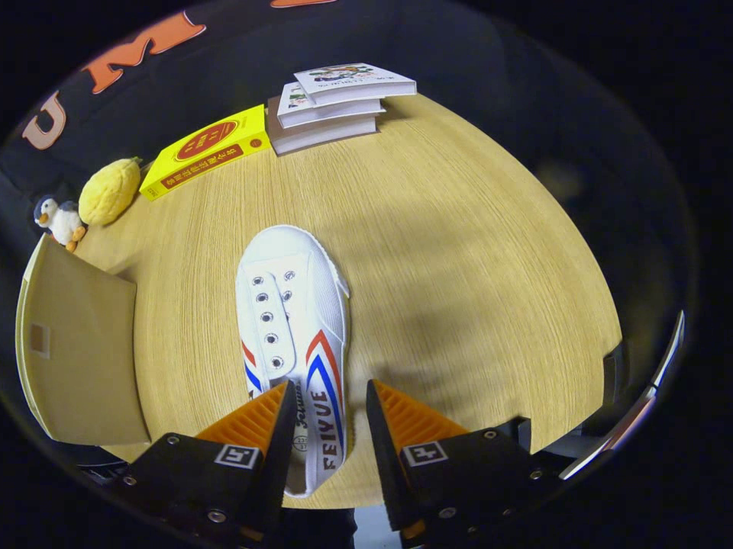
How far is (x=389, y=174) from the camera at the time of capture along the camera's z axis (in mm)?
266

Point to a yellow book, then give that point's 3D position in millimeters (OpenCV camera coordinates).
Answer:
(207, 148), at (-258, -255, 310)

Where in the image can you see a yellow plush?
[109,191]

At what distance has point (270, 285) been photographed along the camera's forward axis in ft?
0.565

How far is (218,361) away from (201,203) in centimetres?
26.7

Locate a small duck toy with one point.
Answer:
[59, 221]

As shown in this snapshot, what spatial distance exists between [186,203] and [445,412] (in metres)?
0.448

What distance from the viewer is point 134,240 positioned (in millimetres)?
290

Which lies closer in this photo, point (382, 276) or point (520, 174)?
point (382, 276)

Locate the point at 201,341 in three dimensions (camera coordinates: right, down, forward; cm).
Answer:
(-15.9, 7.6, 19.8)

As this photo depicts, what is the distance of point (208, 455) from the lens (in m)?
0.050

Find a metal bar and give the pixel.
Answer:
(640, 404)

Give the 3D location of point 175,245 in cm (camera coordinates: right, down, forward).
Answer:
(-25.6, -5.0, 26.7)

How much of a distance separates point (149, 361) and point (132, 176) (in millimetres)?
455

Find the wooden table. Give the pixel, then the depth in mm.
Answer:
(466,252), 207 mm

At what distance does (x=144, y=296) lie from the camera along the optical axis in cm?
23.5

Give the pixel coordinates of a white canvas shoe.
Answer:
(290,305)

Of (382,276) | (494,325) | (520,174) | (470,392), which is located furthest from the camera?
(520,174)

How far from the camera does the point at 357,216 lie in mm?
240

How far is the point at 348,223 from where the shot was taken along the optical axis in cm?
23.8

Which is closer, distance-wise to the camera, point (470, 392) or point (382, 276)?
point (470, 392)

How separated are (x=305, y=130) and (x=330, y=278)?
0.275 metres

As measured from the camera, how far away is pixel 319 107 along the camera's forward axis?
27.0 centimetres
